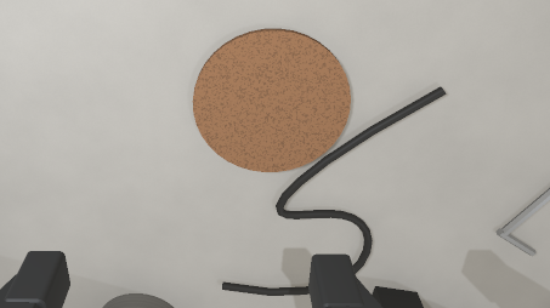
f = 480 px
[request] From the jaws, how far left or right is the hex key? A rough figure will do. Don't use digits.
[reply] twenty centimetres to the right
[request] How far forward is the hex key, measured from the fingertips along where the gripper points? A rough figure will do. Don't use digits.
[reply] fourteen centimetres
